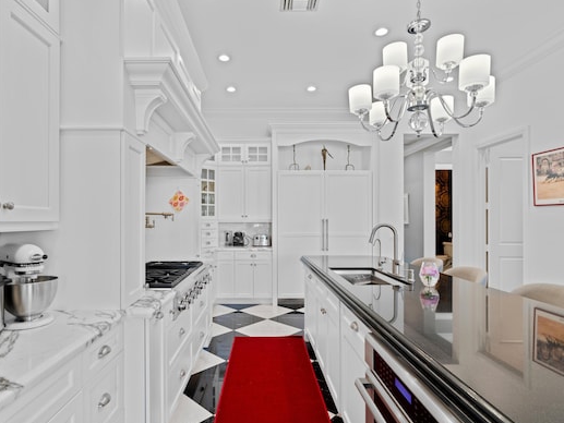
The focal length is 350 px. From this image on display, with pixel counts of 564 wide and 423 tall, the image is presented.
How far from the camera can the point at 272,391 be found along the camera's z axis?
2.52 m

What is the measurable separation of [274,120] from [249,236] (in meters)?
1.90

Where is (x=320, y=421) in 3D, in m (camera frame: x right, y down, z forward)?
(0.23, 1.29, 2.18)

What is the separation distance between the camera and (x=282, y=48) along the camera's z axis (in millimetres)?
3634

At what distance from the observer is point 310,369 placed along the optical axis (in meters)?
2.90

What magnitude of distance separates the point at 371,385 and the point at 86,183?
1.48 m

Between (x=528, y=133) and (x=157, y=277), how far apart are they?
166 inches

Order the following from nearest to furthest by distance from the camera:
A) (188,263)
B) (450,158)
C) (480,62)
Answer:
(480,62)
(188,263)
(450,158)

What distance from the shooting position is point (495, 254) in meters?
4.92

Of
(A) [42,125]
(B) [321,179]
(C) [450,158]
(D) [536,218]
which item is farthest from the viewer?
(C) [450,158]

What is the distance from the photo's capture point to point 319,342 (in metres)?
2.77

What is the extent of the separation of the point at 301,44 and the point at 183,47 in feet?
3.87

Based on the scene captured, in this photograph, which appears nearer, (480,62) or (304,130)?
(480,62)

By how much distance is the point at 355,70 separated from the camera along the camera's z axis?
422 centimetres

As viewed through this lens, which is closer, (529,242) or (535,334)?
(535,334)

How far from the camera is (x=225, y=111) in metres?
5.46

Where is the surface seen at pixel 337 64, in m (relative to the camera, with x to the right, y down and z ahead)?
(0.63, -1.68, 4.06)

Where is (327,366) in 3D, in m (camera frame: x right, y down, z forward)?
(0.30, 1.04, 2.39)

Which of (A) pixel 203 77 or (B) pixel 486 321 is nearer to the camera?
(B) pixel 486 321

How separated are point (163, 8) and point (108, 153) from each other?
1.71 metres

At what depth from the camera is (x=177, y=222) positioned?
3227 mm

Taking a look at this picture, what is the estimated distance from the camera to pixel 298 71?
4.19 m

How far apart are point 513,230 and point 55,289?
5325mm
